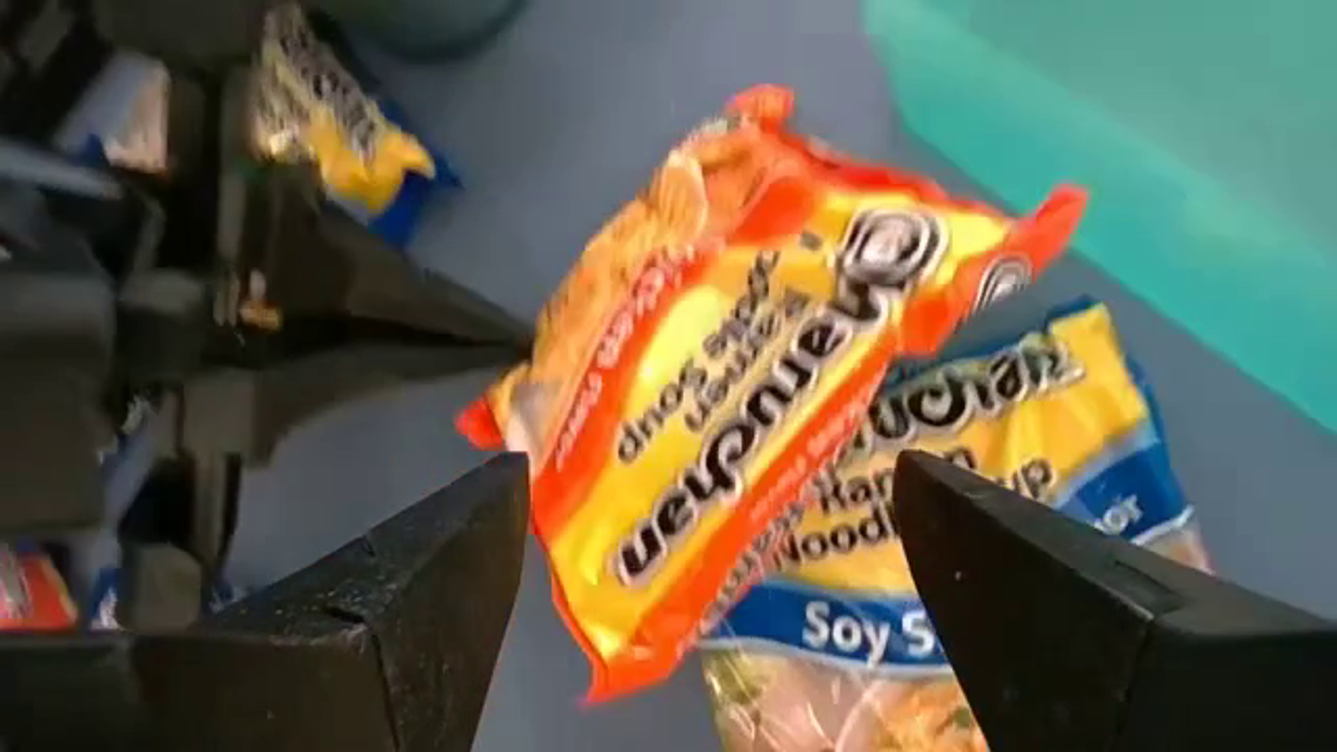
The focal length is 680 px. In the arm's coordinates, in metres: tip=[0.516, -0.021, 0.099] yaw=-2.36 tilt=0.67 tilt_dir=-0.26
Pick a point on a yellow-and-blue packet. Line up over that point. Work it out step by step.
Yellow-and-blue packet: at (853, 548)
Going straight down, the gripper lands at: (771, 495)
Gap right in the image ≈ 0.011 m
Gap up in the image ≈ -0.011 m
Image right, in the arm's axes = (cos(yaw), sin(yaw)) = (cos(-2.36), sin(-2.36)) = (-0.710, -0.704)
Image up, in the arm's axes = (-sin(yaw), cos(yaw)) = (0.704, -0.710)
Move = gap right * image right + gap up * image up = 0.011 * (-0.710, -0.704) + (-0.011) * (0.704, -0.710) = (-0.016, 0.000) m
New position = tip + move = (0.516, -0.021) + (-0.016, 0.000) = (0.500, -0.021) m
Distance to move = sqrt((-0.016)^2 + 0.000^2) = 0.016 m
Lined up before the move (within 0.02 m)? 0.016 < 0.02, so yes
